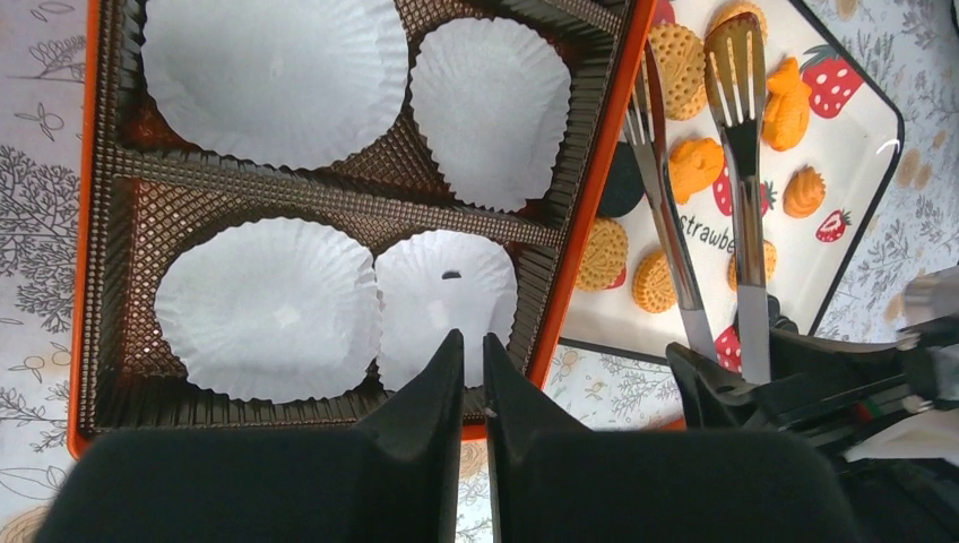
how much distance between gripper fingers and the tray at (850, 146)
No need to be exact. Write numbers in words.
Forty-four centimetres

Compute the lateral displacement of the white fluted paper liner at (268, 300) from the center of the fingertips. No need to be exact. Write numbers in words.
Left ten centimetres

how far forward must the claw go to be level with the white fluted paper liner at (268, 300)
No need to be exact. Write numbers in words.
Six centimetres

